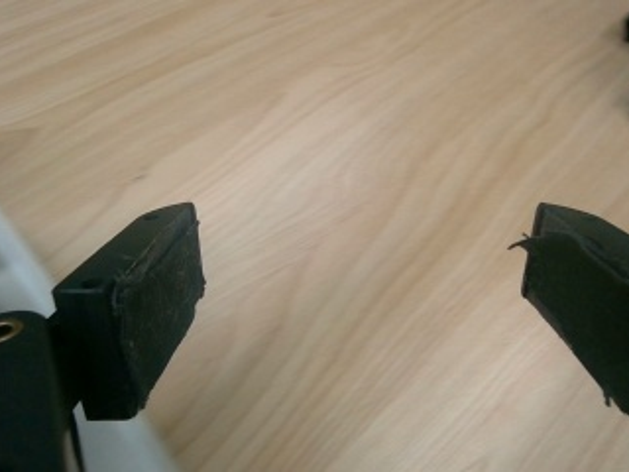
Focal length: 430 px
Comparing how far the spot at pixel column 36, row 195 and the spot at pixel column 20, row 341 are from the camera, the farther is the spot at pixel column 36, row 195.
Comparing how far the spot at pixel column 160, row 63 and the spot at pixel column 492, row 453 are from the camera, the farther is the spot at pixel column 160, row 63.
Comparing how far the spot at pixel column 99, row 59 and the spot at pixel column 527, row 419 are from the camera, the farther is the spot at pixel column 99, row 59.
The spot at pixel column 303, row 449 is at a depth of 0.194m.
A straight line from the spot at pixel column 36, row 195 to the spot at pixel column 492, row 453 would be 0.268m long.
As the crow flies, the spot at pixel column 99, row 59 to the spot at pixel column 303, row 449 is 0.263m.
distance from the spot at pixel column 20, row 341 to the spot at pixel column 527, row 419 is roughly 0.220m
